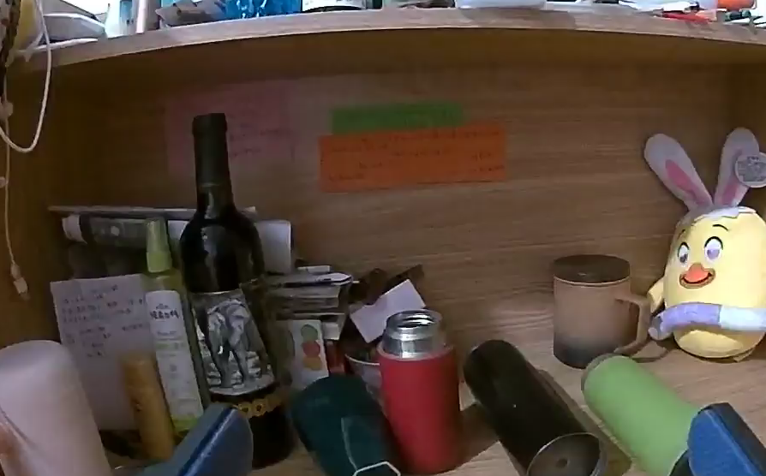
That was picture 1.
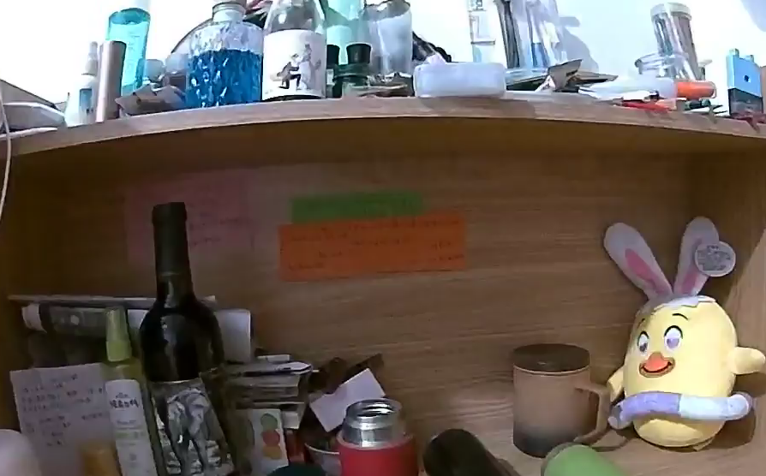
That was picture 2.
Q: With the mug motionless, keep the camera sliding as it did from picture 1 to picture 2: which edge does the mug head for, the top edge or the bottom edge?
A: the bottom edge
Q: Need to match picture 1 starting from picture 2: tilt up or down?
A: down
